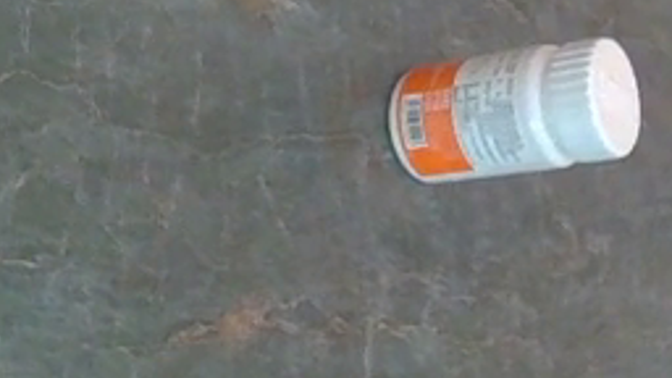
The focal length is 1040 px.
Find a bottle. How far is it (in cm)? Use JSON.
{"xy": [542, 106], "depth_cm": 34.4}
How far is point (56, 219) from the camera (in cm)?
25.3
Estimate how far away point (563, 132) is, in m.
0.343
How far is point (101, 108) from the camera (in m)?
0.270
